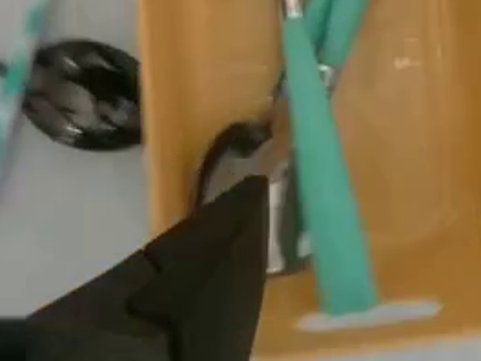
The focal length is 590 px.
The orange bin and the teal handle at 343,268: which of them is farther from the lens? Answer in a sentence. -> The farther one is the orange bin.
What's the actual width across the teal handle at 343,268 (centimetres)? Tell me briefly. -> Probably around 1.7 centimetres.
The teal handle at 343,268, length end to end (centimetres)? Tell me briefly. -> Roughly 11.0 centimetres.
